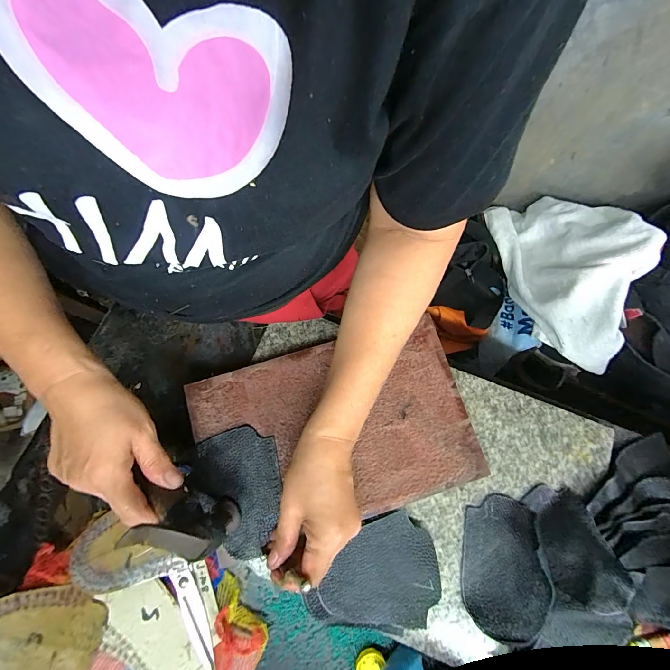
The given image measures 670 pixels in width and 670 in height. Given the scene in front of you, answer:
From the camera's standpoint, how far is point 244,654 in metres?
0.312

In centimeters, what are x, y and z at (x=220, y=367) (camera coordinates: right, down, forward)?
(-13.8, 3.9, 40.2)

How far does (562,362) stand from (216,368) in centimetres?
55.6

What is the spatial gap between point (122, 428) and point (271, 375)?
142mm

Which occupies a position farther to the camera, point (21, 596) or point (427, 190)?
point (21, 596)

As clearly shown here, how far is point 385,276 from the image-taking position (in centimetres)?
28.9

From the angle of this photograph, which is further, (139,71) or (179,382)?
(179,382)

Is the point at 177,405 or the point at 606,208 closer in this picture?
the point at 177,405

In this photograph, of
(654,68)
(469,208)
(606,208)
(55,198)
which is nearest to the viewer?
(55,198)

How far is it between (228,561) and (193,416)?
0.154 meters

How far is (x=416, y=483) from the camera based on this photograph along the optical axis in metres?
0.334

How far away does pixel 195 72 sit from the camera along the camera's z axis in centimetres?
14.8

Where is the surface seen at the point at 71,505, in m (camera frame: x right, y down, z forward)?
(-0.289, 0.188, 0.366)

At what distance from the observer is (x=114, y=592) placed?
0.316 m

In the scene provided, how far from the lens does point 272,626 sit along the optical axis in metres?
0.336

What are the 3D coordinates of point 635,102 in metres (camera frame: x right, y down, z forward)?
(0.460, -0.356, 0.510)

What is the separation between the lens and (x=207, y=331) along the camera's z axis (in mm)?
412

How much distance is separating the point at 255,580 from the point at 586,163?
831 mm

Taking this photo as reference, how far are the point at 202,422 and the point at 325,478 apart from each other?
0.152 m

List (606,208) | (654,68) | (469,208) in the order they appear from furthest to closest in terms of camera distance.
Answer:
(606,208) > (654,68) > (469,208)

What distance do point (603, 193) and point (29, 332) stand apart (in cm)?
87.1

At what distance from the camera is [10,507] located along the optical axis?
0.359 m

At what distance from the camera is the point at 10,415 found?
0.832m
